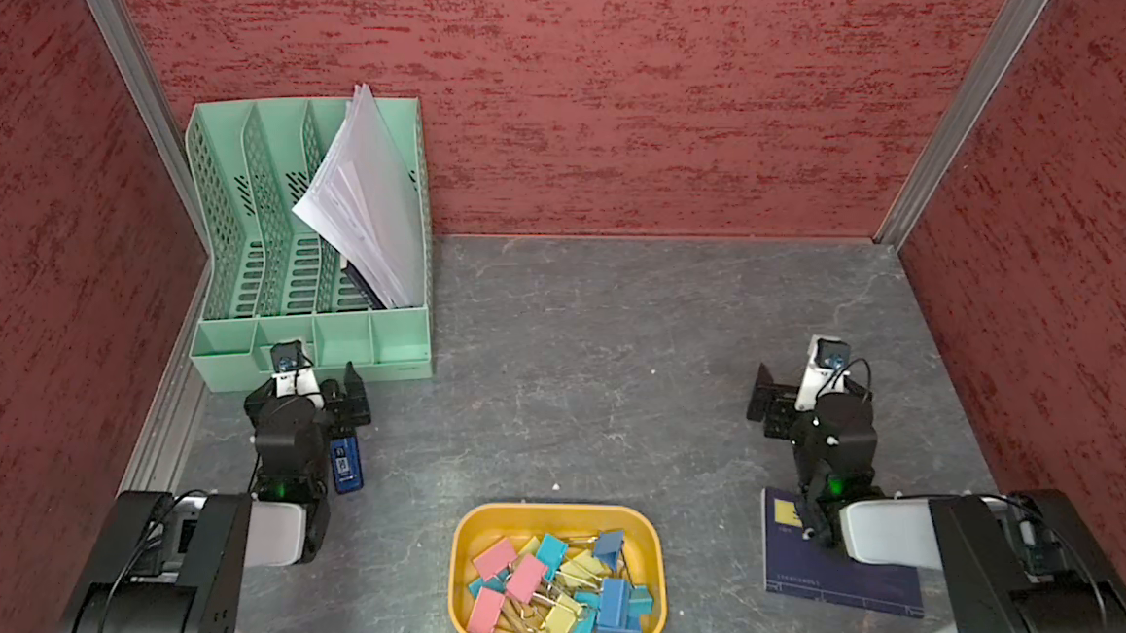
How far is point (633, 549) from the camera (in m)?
0.882
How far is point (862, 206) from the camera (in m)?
1.212
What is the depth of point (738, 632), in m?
0.829
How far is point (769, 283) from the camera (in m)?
1.179
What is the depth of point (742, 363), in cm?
107.7
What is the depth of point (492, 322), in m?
1.122
